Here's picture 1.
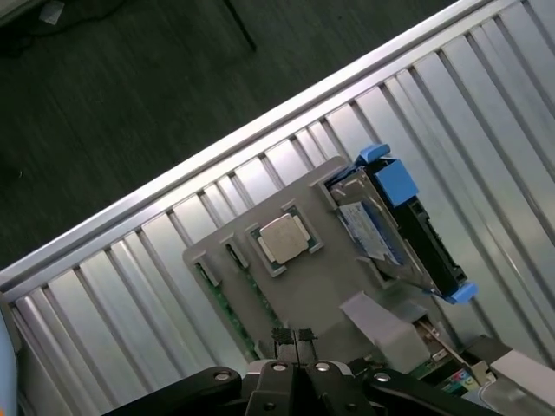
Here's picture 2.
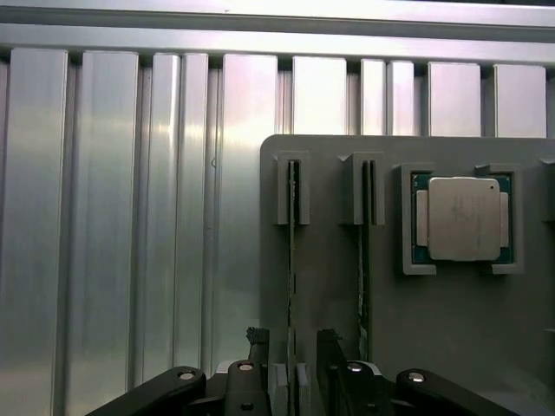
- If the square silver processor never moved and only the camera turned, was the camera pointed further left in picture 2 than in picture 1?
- Yes.
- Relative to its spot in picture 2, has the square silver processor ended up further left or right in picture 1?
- Left.
